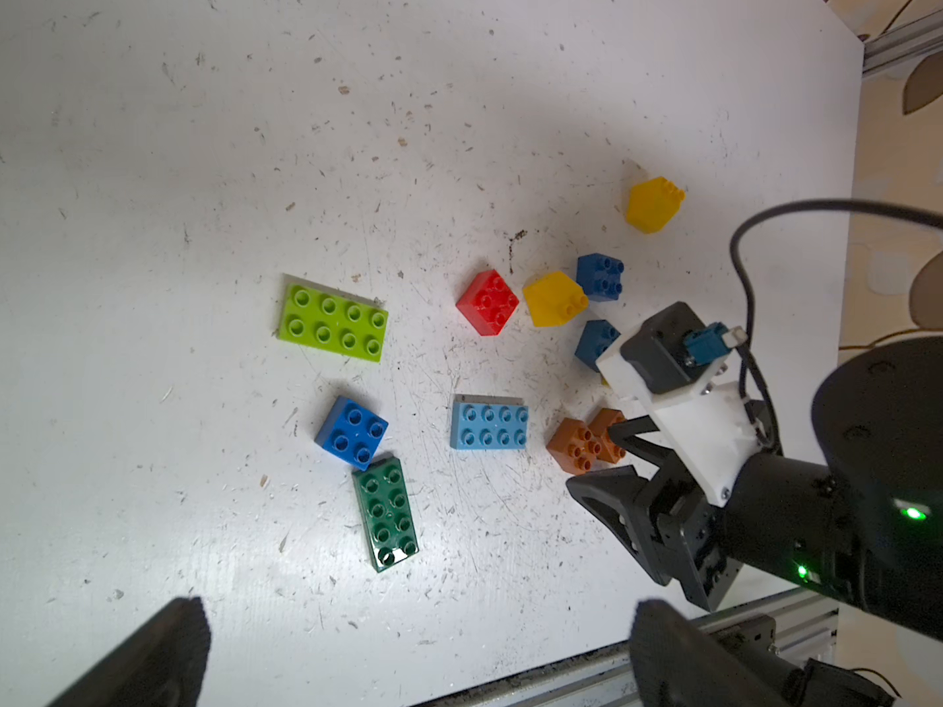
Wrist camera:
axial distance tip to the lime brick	18.7 centimeters
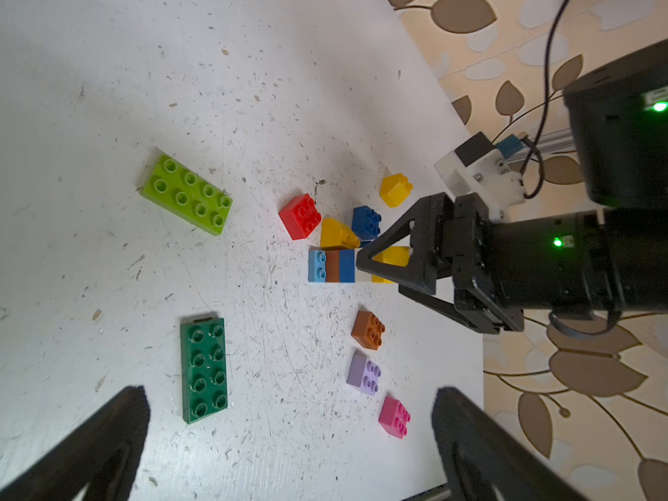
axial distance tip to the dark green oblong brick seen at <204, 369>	9.0 centimeters
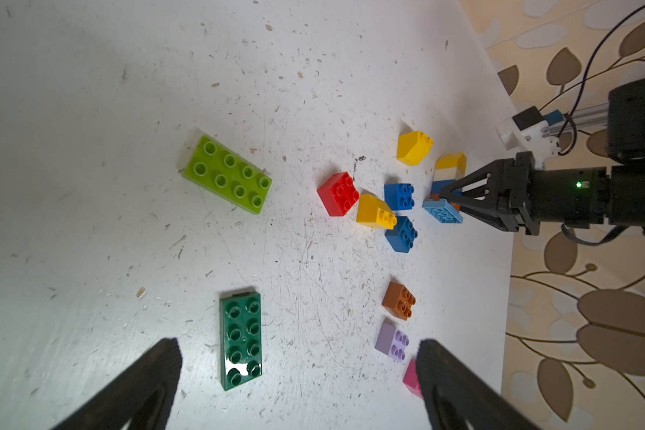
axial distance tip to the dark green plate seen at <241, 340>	6.8 centimeters
